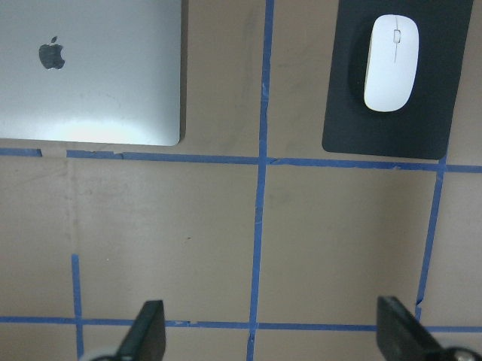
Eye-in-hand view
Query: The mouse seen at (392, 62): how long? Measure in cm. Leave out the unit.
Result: 11.1
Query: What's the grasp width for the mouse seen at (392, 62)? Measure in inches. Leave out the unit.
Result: 2.3
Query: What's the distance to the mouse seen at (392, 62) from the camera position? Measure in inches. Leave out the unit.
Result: 16.2
